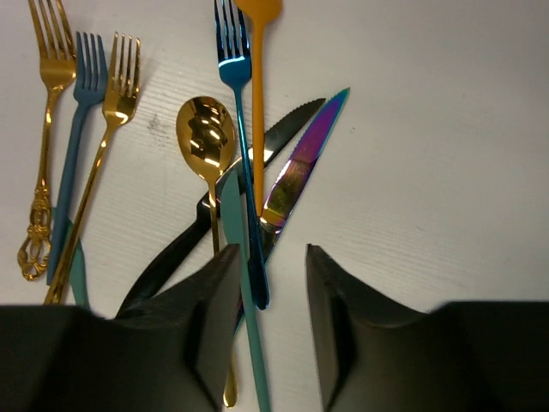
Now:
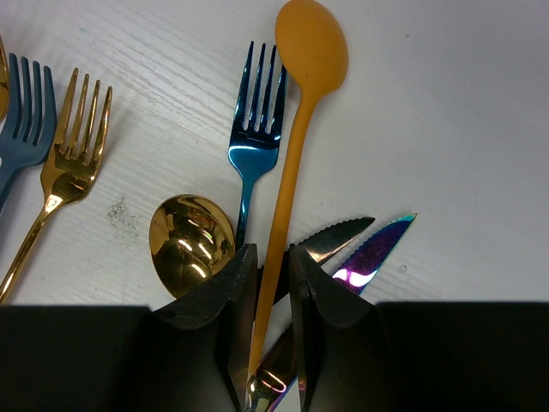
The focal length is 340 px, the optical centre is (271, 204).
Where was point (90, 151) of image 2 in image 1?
[131, 88]
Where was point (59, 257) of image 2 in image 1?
[120, 160]
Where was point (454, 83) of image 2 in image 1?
[362, 1]
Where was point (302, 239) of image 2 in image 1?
[275, 122]
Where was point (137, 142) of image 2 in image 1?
[159, 78]
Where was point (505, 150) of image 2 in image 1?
[408, 38]
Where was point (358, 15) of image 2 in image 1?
out of view
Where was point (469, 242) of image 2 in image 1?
[396, 105]
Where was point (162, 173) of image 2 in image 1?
[178, 95]
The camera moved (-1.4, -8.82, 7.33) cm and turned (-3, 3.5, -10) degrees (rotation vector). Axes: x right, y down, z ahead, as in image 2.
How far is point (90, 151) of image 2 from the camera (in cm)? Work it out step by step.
Same point in image 1: (131, 88)
Lens distortion: small
Corrected for the turn = (131, 88) rotated by (3, -3.5, 10) degrees = (128, 39)
Parallax in y = 39 - 151 = -112 px
Pixels from centre = 39 - 204 = -165 px
Depth = (focal length · move down - pixels from centre · move ahead) / parallax = (340 · (-8.82) - (-165) · 7.33) / (-112) = (-2998.8 - (-1209.45)) / (-112) = -1789.35 / (-112) = 16.0 cm
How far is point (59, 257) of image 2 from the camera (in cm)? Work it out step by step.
Same point in image 1: (120, 160)
Lens distortion: small
Corrected for the turn = (120, 160) rotated by (3, -3.5, 10) degrees = (105, 112)
Parallax in y = 112 - 257 = -145 px
Pixels from centre = 112 - 204 = -92 px
Depth = (focal length · move down - pixels from centre · move ahead) / parallax = (340 · (-8.82) - (-92) · 7.33) / (-145) = (-2998.8 - (-674.36)) / (-145) = -2324.44 / (-145) = 16.0 cm
